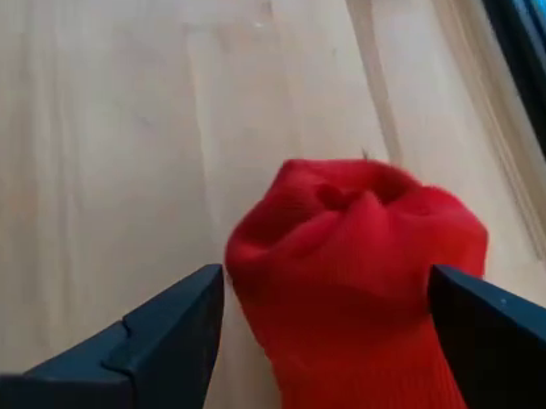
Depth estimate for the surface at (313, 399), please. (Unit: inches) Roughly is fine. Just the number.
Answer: 4
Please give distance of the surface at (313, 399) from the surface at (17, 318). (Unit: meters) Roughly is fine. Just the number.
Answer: 0.10
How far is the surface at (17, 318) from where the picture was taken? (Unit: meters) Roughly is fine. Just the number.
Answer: 0.14
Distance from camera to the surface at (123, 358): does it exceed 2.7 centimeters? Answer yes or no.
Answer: yes
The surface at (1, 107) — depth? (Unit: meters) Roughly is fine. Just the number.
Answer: 0.17
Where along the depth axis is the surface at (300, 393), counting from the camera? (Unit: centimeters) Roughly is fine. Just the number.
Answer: 11
